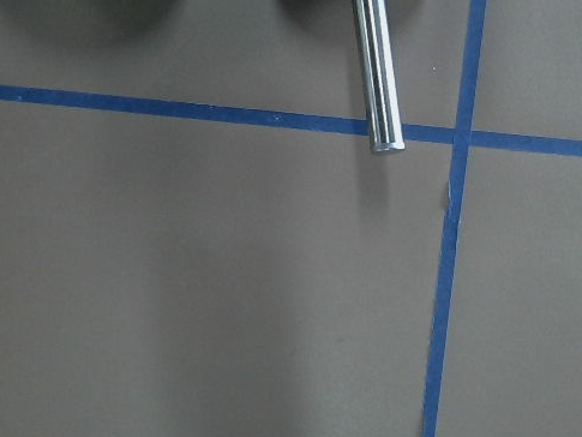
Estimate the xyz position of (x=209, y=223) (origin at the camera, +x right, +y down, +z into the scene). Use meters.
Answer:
(-0.053, 0.003, 0.364)

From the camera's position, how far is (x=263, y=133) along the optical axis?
0.36 metres

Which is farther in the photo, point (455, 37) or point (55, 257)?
point (55, 257)

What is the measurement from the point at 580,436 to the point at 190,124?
322mm

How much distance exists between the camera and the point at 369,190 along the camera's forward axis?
0.35 m

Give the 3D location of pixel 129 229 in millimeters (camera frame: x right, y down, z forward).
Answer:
(-106, 7, 369)

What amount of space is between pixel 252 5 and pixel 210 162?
0.341 ft

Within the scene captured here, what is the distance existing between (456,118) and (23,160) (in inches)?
11.13

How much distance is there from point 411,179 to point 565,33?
0.13m

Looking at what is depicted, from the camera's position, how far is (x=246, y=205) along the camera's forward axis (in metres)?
0.36

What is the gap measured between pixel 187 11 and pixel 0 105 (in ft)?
0.45

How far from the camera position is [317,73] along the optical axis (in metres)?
0.35

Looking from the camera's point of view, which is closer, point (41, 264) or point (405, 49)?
point (405, 49)

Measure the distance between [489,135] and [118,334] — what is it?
27.3 centimetres

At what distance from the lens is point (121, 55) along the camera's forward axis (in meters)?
0.36

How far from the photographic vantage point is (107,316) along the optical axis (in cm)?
37.4

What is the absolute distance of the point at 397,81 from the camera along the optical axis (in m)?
0.35

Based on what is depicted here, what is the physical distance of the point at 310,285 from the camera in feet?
1.19

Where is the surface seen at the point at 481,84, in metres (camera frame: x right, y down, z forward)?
(0.120, -0.084, 0.342)

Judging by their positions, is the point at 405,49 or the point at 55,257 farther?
the point at 55,257

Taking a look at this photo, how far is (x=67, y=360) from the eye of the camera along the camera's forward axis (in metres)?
0.38
